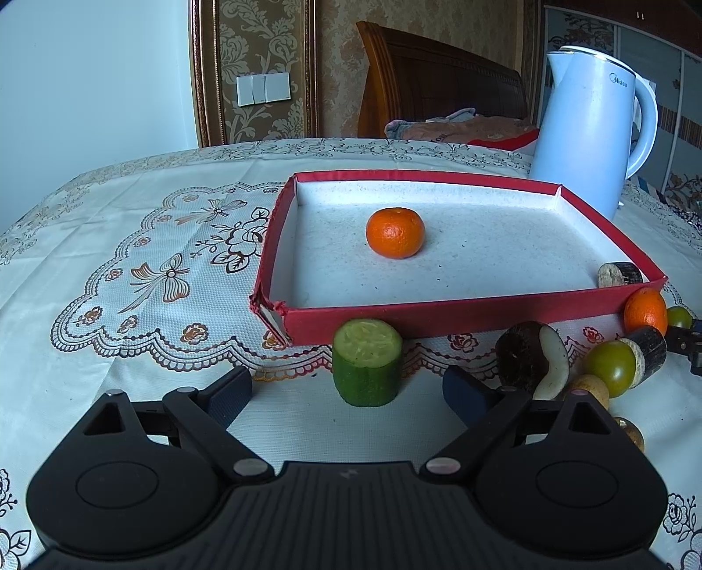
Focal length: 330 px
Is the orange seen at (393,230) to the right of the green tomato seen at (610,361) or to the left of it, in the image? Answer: left
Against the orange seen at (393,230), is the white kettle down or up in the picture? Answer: up
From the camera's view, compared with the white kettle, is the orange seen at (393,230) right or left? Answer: left
